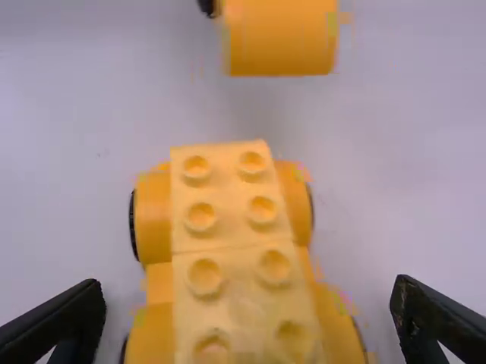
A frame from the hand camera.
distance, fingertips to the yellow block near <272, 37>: 0.08 m
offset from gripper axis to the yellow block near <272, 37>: right: 0.01 m; up: 0.07 m
